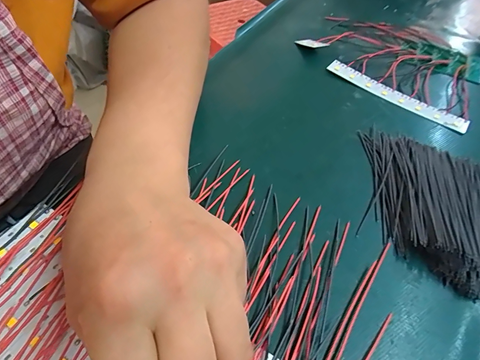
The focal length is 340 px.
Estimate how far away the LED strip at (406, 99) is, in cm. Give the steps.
Endpoints: (328, 65), (467, 128)
Real size ≈ 16.6 cm
Size in the image = √((467 - 328)² + (128 - 65)²) = 153 px
Distance = focal length · real size / size in the image = 340 · 16.6 / 153 = 36.9 cm
